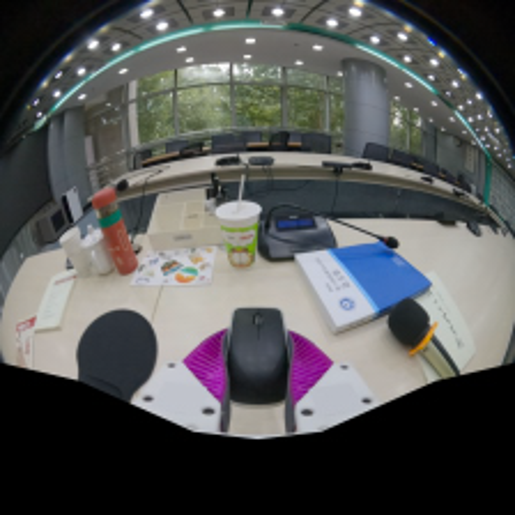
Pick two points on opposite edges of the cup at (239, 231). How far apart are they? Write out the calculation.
Physical size ≈ 13.9 cm
Edge pixels: (239, 203), (239, 267)
Size in pixels = 267 − 203 = 64 px
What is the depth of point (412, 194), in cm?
193.5
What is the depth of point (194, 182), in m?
1.459
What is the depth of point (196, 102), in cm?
362.8
